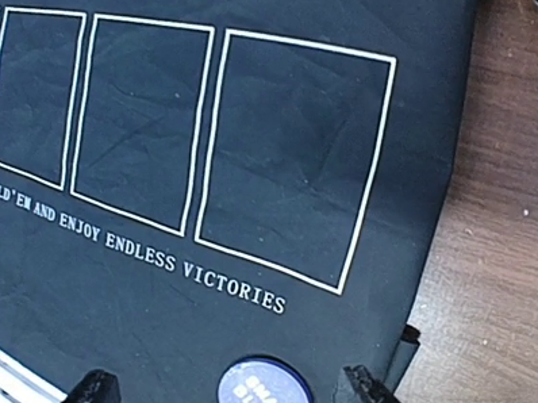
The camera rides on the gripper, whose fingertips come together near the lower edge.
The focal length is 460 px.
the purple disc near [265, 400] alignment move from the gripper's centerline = 2cm right, 10cm down
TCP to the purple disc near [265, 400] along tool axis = 7cm
